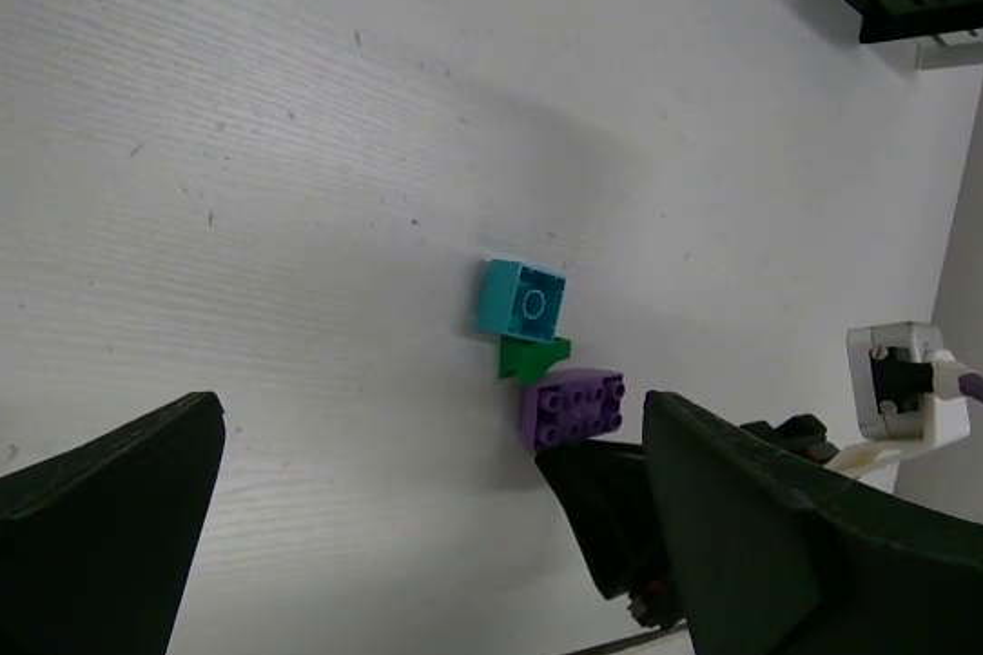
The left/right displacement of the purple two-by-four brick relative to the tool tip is 6 cm to the right.
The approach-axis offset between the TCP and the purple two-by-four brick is 10 cm.
